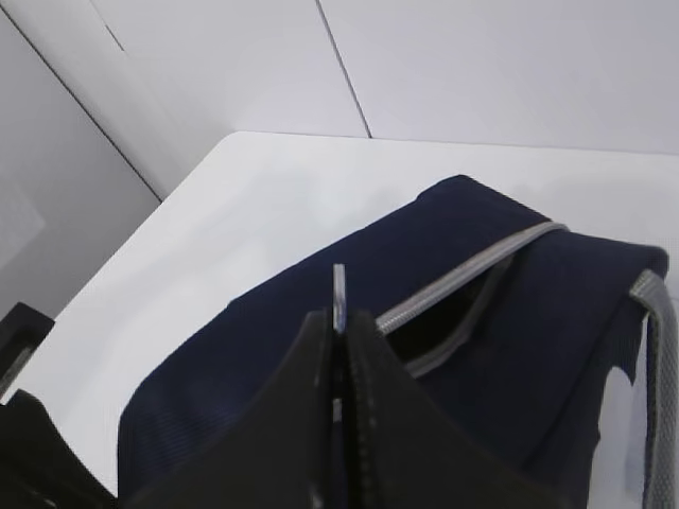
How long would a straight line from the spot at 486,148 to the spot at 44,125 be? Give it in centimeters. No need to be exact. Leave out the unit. 99
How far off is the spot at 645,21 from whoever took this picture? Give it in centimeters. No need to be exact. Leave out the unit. 41
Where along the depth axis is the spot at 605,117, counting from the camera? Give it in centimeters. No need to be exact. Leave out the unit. 49
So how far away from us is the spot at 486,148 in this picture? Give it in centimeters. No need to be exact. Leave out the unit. 59
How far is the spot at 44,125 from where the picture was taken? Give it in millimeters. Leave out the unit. 1136
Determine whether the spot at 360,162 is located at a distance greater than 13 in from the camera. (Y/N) Y.
